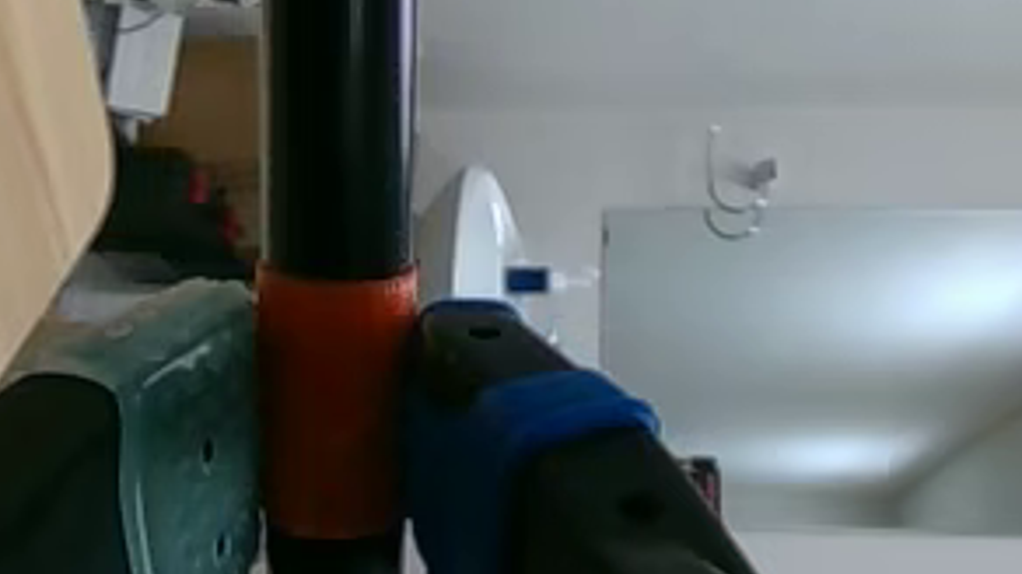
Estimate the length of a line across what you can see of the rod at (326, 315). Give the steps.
Real size ≈ 1.3 cm
Opposite edges: (257, 315), (411, 315)
Size in the image = 411 - 257 = 154 px
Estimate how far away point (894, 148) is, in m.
2.611
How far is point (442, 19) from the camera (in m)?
2.442
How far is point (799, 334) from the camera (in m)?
2.590
